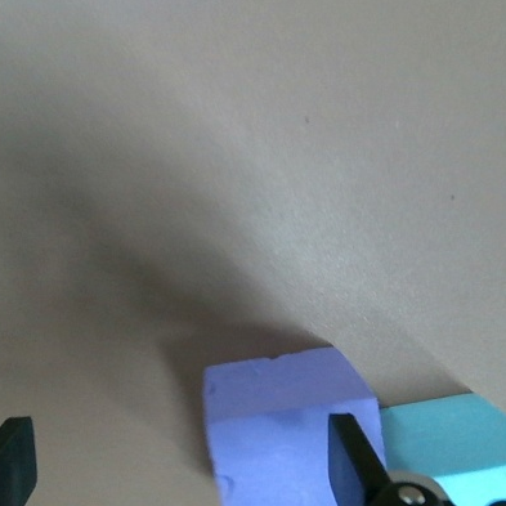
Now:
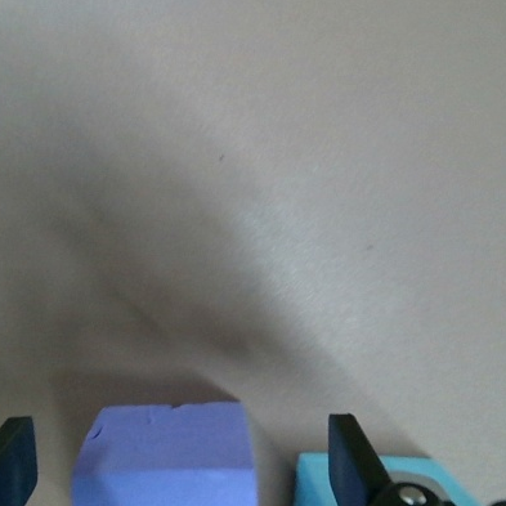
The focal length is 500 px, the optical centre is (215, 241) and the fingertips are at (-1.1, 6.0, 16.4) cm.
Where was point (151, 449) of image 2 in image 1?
[270, 394]
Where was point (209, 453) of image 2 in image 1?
[326, 391]
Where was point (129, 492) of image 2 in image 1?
[261, 433]
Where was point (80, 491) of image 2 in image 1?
[217, 436]
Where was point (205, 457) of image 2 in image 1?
[324, 394]
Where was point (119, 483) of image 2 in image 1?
[251, 426]
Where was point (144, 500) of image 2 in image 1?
[276, 438]
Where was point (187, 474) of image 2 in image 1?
[313, 410]
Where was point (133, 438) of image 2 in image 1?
[248, 388]
